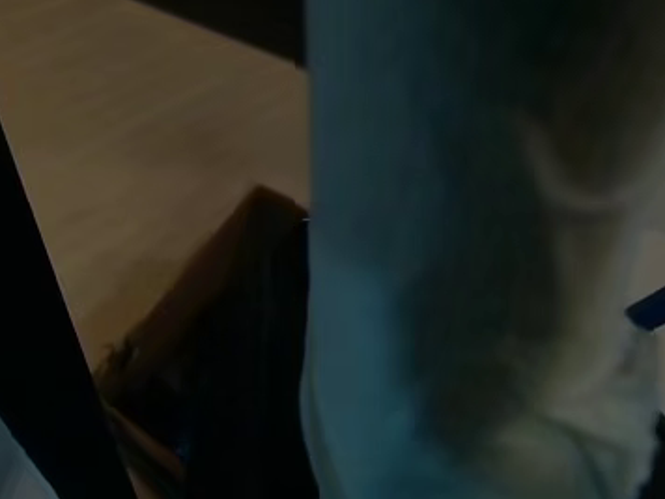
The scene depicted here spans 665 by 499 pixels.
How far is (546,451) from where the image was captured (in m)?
0.083

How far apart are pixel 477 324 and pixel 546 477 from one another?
0.056ft

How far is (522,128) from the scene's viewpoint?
10.7cm

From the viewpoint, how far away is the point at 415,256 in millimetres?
100

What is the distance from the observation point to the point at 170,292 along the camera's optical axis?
30.11 inches

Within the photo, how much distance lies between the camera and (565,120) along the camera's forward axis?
0.127 meters

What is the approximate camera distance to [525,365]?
8.4 centimetres

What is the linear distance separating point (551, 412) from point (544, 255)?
0.055 ft

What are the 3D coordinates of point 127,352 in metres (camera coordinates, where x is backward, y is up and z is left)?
(-0.733, -0.097, 0.196)

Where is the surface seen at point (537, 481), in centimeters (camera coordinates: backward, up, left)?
(-8.3, -2.4, -2.1)

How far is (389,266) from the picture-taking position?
0.096 meters

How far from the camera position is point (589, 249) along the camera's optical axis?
0.091 m

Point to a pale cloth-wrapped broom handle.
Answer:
(520, 172)
